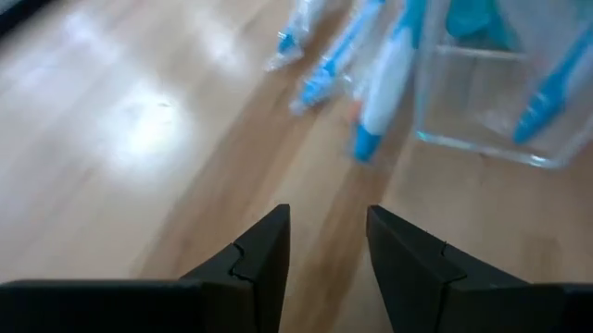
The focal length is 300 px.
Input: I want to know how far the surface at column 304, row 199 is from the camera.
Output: That's 12.8 cm.
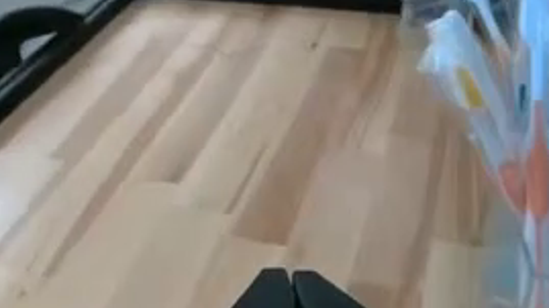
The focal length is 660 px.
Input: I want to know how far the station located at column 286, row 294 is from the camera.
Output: That's 9.4 cm.
